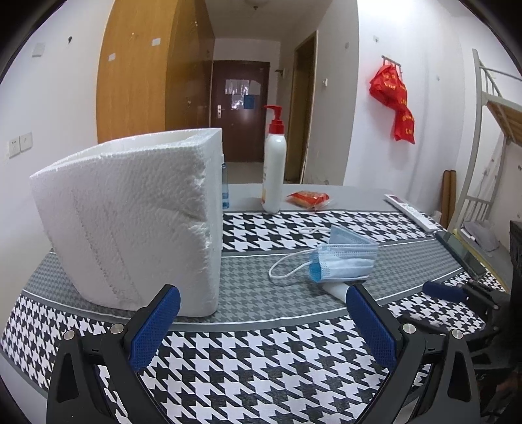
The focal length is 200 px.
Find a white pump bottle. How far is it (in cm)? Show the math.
Pixel: (276, 142)
Endpoints: (264, 159), (285, 159)
Size in the image = 285 − 264 = 21 px
True size ≈ 3.6 cm
Distance = focal length × true size / size in the image = 200 × 3.6 / 21 = 34.3 cm
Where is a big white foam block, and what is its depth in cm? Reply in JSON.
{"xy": [131, 212], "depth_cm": 11.4}
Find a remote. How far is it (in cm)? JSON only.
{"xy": [423, 221], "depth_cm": 36.9}
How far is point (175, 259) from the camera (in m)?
0.138
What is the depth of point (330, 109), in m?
1.429
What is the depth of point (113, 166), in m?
0.096
